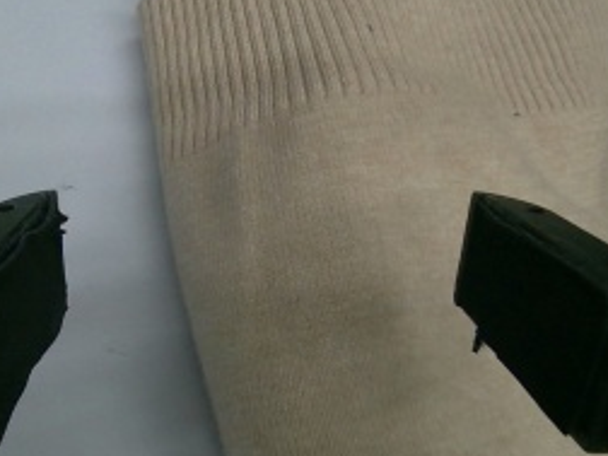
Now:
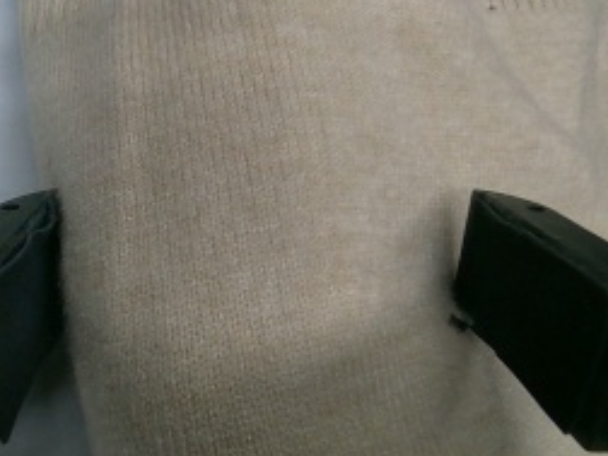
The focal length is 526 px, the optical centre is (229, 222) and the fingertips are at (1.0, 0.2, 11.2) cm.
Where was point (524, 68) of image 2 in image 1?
[547, 160]
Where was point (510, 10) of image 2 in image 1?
[533, 113]
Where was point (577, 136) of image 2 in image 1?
[597, 210]
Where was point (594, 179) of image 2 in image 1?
out of view
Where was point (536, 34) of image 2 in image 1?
[557, 131]
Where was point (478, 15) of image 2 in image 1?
[503, 126]
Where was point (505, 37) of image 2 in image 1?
[529, 136]
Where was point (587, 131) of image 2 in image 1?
out of view
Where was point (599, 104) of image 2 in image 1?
out of view
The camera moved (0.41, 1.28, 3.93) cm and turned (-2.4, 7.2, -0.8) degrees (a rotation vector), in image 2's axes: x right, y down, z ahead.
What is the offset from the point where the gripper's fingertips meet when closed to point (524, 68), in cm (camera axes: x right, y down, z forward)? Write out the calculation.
Match in image 1: (547, 160)
Lens distortion: small
Without the rotation = (547, 160) rotated by (2.4, -7.2, 0.8) degrees = (465, 146)
Parallax in y = 146 − 68 = 78 px
Pixels from centre = 146 − 222 = -76 px
Depth = (focal length × move down − pixels from centre × move ahead) / parallax = (526 × 1.28 − (-76) × 3.93) / 78 = (673.28 − (-298.68)) / 78 = 971.96 / 78 = 12.5 cm
Right of the camera = (x − centre x) × depth / focal length = (524 − 229) × 12.5 / 526 = 7.0 cm
Down from the camera = (y − centre y) × depth / focal length = (68 − 222) × 12.5 / 526 = -3.7 cm
From the fingertips = (right, down, depth) − fingertips = (7.0, -3.7, 12.5) − (1.0, 0.2, 11.2) = (6.0, -3.9, 1.3) cm
Between the fingers? no
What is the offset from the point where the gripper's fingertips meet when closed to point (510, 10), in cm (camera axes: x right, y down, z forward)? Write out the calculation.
Match in image 1: (533, 113)
Lens distortion: small
Without the rotation = (533, 113) rotated by (2.4, -7.2, 0.8) degrees = (454, 101)
Parallax in y = 101 − 10 = 91 px
Pixels from centre = 101 − 222 = -121 px
Depth = (focal length × move down − pixels from centre × move ahead) / parallax = (526 × 1.28 − (-121) × 3.93) / 91 = (673.28 − (-475.53)) / 91 = 1148.81 / 91 = 12.6 cm
Right of the camera = (x − centre x) × depth / focal length = (510 − 229) × 12.6 / 526 = 6.7 cm
Down from the camera = (y − centre y) × depth / focal length = (10 − 222) × 12.6 / 526 = -5.1 cm
From the fingertips = (right, down, depth) − fingertips = (6.7, -5.1, 12.6) − (1.0, 0.2, 11.2) = (5.7, -5.3, 1.4) cm
Between the fingers? no
